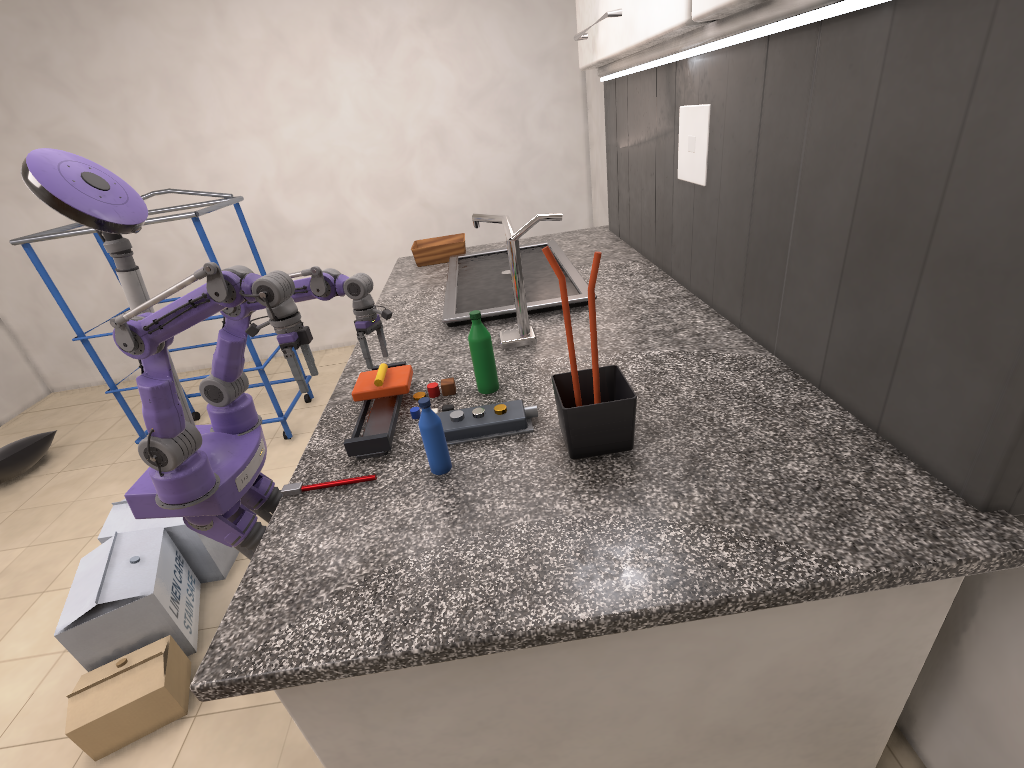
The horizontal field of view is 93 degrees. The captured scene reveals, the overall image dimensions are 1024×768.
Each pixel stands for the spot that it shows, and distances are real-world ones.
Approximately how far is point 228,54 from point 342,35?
81.8cm

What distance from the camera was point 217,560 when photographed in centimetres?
220.5

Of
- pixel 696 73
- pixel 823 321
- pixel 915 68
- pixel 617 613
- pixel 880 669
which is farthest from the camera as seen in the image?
pixel 696 73

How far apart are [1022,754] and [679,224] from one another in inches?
73.44

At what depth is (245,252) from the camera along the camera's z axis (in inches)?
160.92

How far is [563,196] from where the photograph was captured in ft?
13.419

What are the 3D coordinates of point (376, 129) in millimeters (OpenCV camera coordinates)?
(-1042, -1958, 3741)

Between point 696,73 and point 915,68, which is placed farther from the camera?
point 696,73

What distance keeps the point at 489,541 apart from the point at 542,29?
151.41 inches

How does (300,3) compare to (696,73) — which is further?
(300,3)

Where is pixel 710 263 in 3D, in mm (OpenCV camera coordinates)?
(766, -465, 1876)

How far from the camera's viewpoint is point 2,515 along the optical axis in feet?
9.583

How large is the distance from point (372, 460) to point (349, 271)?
3301 millimetres

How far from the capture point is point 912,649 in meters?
1.051

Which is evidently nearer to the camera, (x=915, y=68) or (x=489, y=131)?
(x=915, y=68)

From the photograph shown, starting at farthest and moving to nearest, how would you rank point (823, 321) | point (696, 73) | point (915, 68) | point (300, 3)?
point (300, 3) > point (696, 73) > point (823, 321) > point (915, 68)

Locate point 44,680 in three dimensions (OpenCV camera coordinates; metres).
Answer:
(-1.835, 1.164, 1.910)

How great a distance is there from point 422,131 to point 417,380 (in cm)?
285.3

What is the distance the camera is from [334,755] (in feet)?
3.466

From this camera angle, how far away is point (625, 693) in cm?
103.8

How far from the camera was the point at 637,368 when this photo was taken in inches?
62.33

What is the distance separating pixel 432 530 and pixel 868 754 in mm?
1296

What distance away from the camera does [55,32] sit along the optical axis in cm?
330.8
